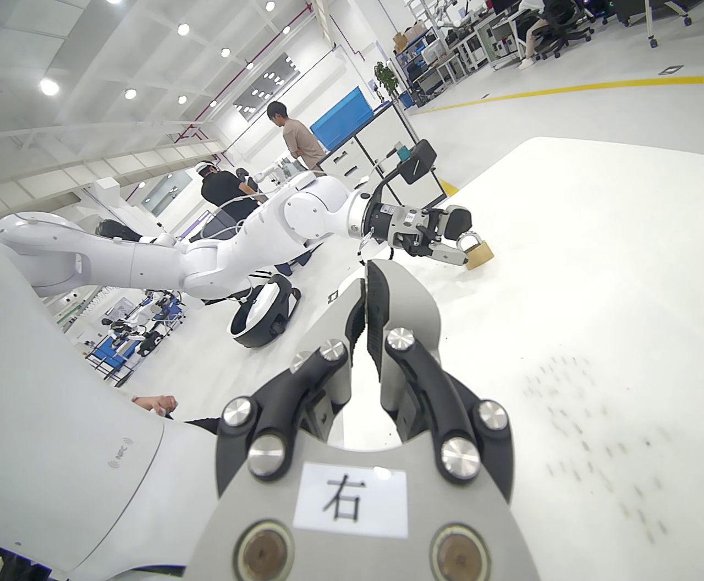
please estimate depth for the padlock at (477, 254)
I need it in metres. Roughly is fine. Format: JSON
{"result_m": 0.41}
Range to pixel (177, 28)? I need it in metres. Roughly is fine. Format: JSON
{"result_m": 3.49}
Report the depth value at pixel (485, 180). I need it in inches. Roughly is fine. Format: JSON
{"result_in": 23}
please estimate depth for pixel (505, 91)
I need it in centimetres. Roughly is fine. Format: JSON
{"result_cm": 331}
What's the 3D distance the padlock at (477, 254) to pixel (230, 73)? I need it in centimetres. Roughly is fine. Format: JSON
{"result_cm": 724}
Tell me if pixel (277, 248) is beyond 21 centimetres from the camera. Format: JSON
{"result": true}
